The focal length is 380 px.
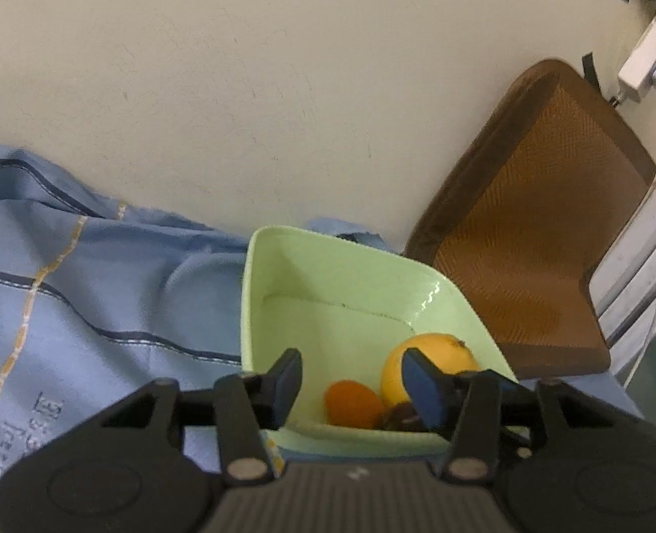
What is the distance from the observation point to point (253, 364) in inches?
6.10

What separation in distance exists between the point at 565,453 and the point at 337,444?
0.10 metres

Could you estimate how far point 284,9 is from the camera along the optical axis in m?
0.20

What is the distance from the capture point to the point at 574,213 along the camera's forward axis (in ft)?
1.20

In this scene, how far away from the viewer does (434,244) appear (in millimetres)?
349

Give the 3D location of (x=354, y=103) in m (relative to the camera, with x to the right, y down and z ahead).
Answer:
(0.018, -0.123, 0.262)

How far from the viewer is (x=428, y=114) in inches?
10.95

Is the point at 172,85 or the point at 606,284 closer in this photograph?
the point at 172,85

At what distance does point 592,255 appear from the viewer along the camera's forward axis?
44.6 centimetres

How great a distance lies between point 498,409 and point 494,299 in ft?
1.10

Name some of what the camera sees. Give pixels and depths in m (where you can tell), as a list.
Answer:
- large yellow fruit (430, 351)
- blue striped cloth (72, 306): 0.180 m
- white power strip (650, 60)
- pale green basket (296, 235): 0.274 m
- dark plum-like fruit (401, 419)
- small orange fruit (353, 401)

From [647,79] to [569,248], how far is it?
244mm

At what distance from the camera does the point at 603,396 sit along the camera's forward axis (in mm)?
331

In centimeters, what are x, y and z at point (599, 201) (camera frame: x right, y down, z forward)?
(32.9, -8.1, 36.4)

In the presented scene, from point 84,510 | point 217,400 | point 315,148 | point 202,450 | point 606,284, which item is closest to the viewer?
point 84,510

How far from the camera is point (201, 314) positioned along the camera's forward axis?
0.23 m

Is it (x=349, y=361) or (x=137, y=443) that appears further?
(x=349, y=361)

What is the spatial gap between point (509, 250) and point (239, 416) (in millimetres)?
376
